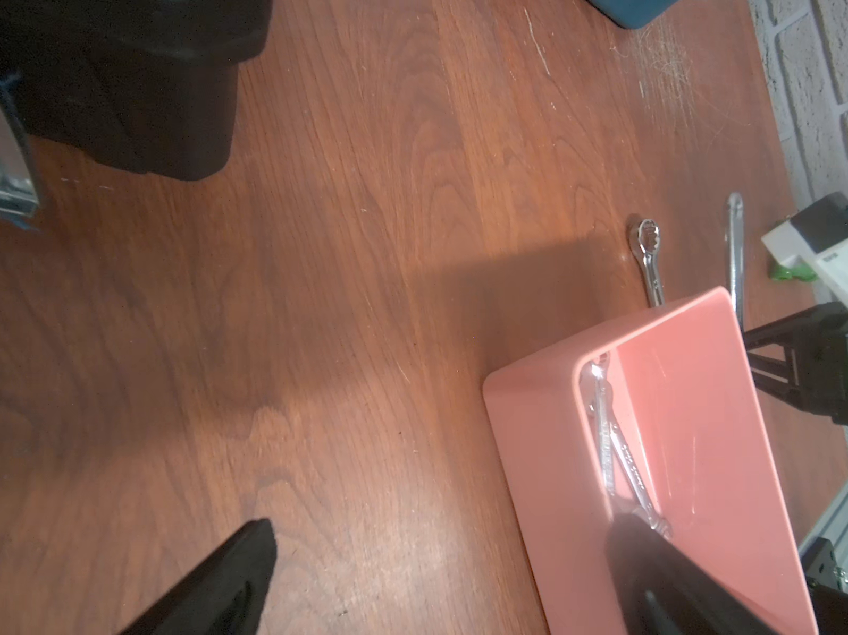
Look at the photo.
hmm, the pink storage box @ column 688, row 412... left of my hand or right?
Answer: right
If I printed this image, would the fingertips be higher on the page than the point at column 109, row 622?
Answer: yes
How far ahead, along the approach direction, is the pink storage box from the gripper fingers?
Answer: 5.6 inches
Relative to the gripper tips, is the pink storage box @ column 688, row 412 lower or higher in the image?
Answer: higher
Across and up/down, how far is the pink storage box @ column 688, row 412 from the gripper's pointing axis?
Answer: right: 7.0 inches, down: 3.4 inches
